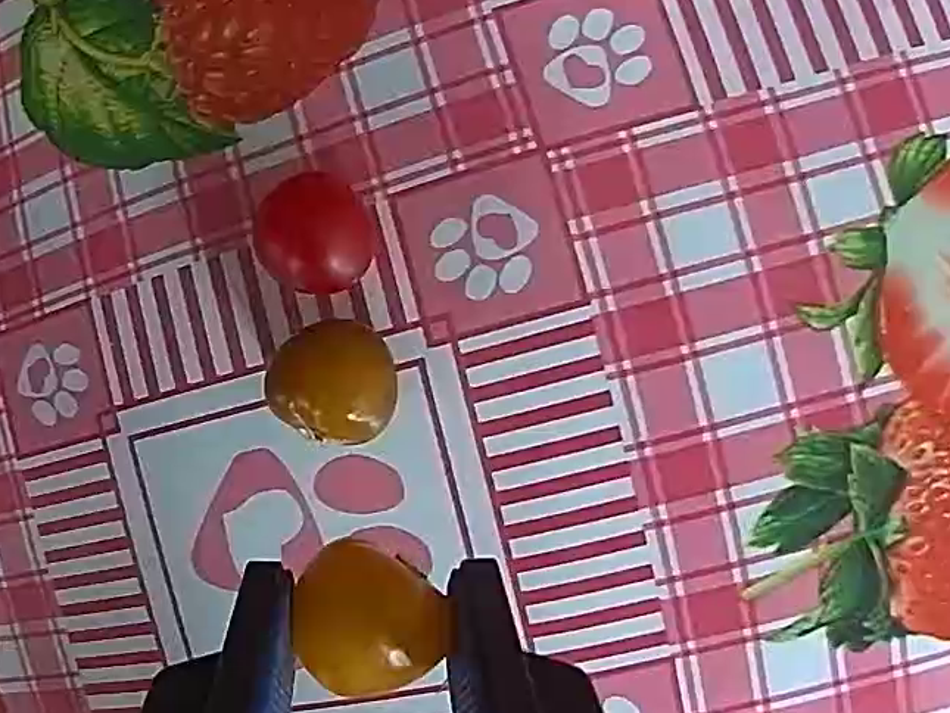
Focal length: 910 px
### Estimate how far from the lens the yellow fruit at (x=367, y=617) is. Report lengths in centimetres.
11.3 cm

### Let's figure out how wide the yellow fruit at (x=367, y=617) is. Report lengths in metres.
0.021 m

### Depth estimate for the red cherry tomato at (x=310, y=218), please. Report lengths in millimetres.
153 mm

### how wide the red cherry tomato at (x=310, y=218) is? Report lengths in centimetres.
2.1 cm

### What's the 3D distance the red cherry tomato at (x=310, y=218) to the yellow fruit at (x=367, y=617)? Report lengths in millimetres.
70 mm

